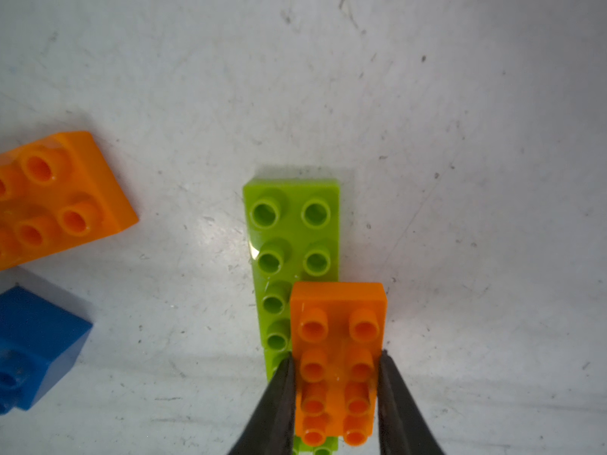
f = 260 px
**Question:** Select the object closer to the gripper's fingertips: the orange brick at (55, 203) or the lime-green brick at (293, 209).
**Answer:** the lime-green brick

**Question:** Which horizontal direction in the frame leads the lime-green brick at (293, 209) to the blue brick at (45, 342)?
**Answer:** left

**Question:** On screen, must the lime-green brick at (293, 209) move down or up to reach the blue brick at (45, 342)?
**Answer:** down

